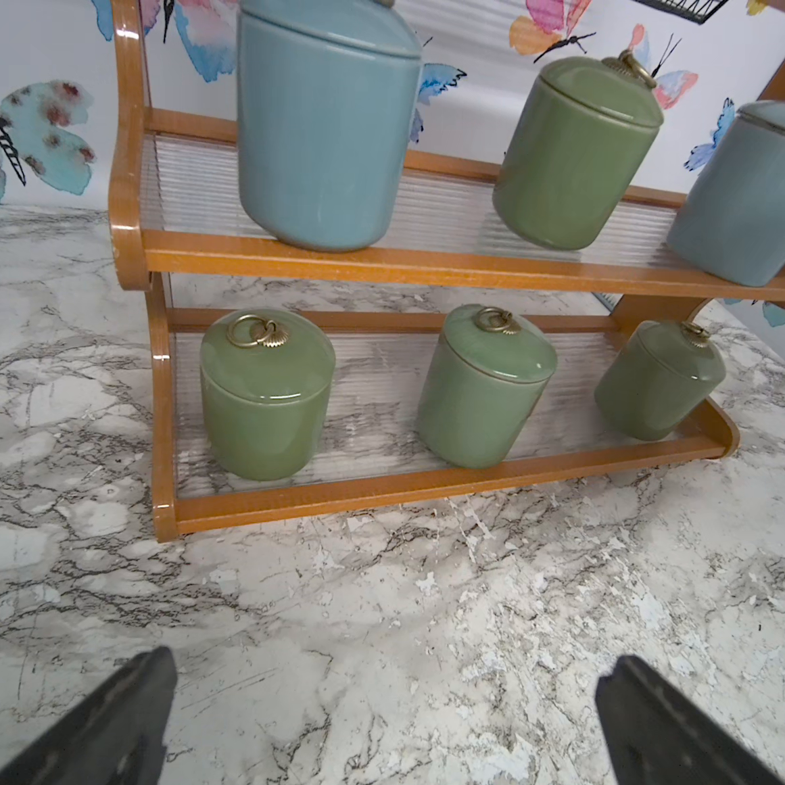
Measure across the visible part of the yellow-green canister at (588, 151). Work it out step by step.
Physical size ≈ 7.1 cm
Opposite edges: (520, 116), (633, 174)
Size in pixels = √((633 − 520)² + (174 − 116)²) = 127 px
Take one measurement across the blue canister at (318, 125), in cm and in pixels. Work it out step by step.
Physical size ≈ 6.9 cm
Opposite edges: (239, 125), (410, 125)
Size in pixels = 410 − 239 = 171 px
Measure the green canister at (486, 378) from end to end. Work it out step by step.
Physical size ≈ 10.5 cm
Opposite edges: (454, 464), (512, 313)
Size in pixels = √((512 − 454)² + (464 − 313)²) = 162 px
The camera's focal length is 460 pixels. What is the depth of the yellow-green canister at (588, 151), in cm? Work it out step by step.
Distance from the camera = focal length × physical size ÷ size in pixels = 460 × 7.1 ÷ 127 = 25.7 cm
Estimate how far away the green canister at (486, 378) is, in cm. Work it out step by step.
Distance from the camera = focal length × physical size ÷ size in pixels = 460 × 10.5 ÷ 162 = 29.8 cm
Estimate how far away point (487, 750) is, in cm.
24.4
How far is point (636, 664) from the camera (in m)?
0.09
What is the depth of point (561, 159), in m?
0.25
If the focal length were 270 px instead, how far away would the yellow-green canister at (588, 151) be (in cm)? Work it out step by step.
Distance from the camera = focal length × physical size ÷ size in pixels = 270 × 7.1 ÷ 127 = 15.1 cm
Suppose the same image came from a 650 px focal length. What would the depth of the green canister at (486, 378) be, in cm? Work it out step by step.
Distance from the camera = focal length × physical size ÷ size in pixels = 650 × 10.5 ÷ 162 = 42.1 cm
